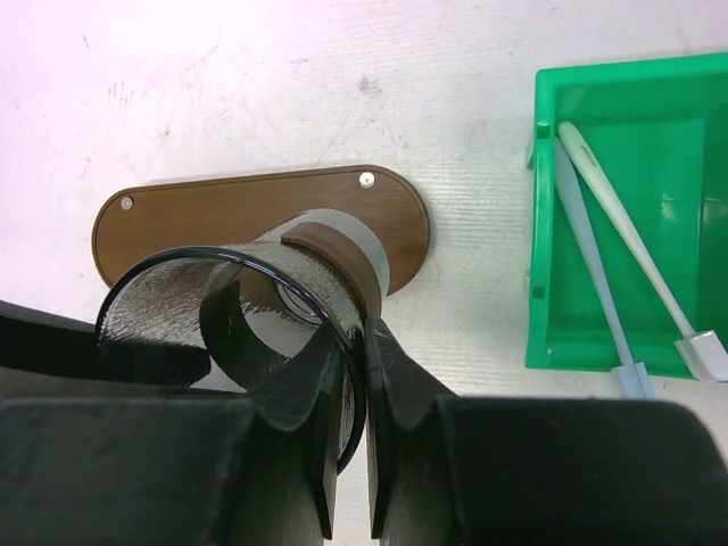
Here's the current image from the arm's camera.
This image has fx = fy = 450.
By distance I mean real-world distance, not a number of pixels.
Between the spot at pixel column 329, row 185 and the spot at pixel column 402, row 32, what's the distance? No need to be exact.
13 cm

Can you estimate how far the spot at pixel column 300, row 526 is from the spot at pixel column 38, row 265? No need to be exact.
52 cm

depth from camera for the spot at pixel column 38, row 265
No need to be exact.
46 cm

Estimate the real-world distance between the spot at pixel column 283, row 300 and the spot at pixel column 411, row 379. No need to be exact.
11 cm

Is the spot at pixel column 283, row 300 set back farther from the camera than the spot at pixel column 300, row 526? (yes/no)
Yes

Let me know whether the spot at pixel column 683, row 181 is farther from the camera than 10 cm. (yes/no)
Yes

For this photo, is the spot at pixel column 402, row 32 or the spot at pixel column 411, row 379 closer to the camera?
The spot at pixel column 411, row 379

